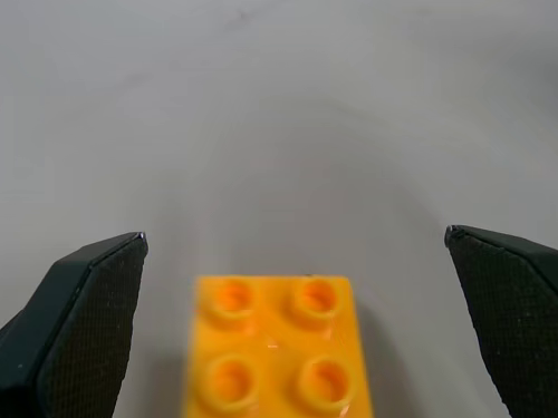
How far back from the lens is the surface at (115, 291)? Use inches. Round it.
About 3 in

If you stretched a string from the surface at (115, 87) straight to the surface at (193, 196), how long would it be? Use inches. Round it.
About 3 in

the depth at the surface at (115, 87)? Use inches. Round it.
About 8 in

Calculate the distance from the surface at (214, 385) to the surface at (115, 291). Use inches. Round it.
About 1 in

